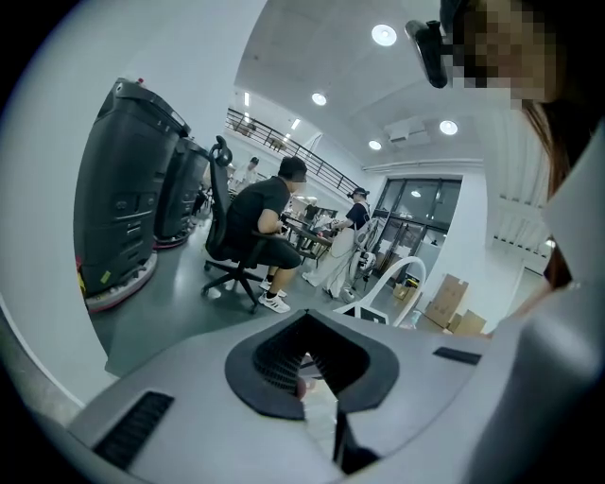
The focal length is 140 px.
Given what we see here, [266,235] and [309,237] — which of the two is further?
[309,237]

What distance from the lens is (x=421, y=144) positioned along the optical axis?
3611 mm

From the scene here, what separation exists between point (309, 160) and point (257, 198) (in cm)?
560.6

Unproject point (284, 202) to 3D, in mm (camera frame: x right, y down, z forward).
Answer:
(-134, -246, 916)

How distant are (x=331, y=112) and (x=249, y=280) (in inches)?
248.86

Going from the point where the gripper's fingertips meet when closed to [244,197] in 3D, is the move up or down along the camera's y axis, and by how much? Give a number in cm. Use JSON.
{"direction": "up", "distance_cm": 33.8}

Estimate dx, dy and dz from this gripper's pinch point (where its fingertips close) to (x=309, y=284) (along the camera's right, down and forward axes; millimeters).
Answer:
(66, 581, 1907)

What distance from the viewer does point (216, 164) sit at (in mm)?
772

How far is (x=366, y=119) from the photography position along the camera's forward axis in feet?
13.503

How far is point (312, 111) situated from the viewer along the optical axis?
14.657 ft

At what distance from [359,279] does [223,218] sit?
10.260 feet

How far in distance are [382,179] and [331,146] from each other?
271.5 centimetres

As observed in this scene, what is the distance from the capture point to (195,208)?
6.235ft

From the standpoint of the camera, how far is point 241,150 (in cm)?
457.8

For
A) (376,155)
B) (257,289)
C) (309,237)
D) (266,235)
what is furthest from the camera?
(376,155)

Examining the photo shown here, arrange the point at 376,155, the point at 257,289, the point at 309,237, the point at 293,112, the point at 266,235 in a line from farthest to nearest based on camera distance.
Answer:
1. the point at 376,155
2. the point at 293,112
3. the point at 309,237
4. the point at 257,289
5. the point at 266,235

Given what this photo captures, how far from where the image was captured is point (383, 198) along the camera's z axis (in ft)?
19.055

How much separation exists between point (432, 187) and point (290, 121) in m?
6.237

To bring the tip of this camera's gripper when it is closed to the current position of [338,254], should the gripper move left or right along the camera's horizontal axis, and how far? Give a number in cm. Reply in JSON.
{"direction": "right", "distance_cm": 45.8}

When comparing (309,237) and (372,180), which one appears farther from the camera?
(372,180)

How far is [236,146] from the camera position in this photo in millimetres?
4453

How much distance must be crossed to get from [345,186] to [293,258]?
620.1 centimetres

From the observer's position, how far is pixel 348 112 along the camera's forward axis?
414.8cm

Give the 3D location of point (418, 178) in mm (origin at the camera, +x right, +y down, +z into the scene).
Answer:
(4443, -2430, 4472)

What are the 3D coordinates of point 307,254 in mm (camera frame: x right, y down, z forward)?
(48, 215, 2107)

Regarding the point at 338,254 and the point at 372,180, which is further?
the point at 372,180

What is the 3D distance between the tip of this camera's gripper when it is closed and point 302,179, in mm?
1043
